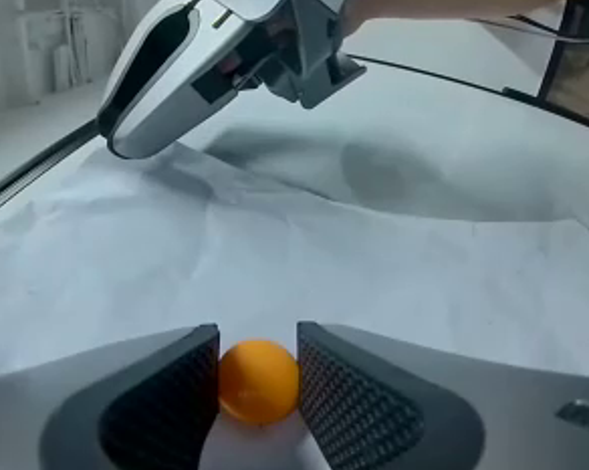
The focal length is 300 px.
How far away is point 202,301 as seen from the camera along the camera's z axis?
12.1 cm

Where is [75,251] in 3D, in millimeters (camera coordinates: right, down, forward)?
(-99, 11, 120)

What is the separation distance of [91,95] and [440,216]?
185.5 cm

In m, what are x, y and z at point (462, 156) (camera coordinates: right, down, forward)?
(0.159, -0.068, 0.266)

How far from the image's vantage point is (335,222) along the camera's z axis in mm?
165

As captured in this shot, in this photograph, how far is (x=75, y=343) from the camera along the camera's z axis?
0.104 m

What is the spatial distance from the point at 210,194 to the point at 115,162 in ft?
0.220

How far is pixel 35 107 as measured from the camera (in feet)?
3.818

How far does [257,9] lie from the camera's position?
11.4 cm

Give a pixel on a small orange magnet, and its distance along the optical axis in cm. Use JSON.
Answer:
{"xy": [259, 384], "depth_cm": 11.1}

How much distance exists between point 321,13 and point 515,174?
243 mm

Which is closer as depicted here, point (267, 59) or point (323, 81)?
point (267, 59)

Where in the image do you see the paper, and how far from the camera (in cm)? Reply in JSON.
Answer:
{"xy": [416, 263], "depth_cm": 15.0}

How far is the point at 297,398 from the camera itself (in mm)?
115

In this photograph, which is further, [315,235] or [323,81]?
[323,81]

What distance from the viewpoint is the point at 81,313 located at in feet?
0.338

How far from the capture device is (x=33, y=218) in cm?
12.4

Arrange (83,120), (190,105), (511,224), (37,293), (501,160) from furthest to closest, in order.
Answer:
(83,120)
(501,160)
(511,224)
(190,105)
(37,293)

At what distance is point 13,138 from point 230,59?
56.41 inches
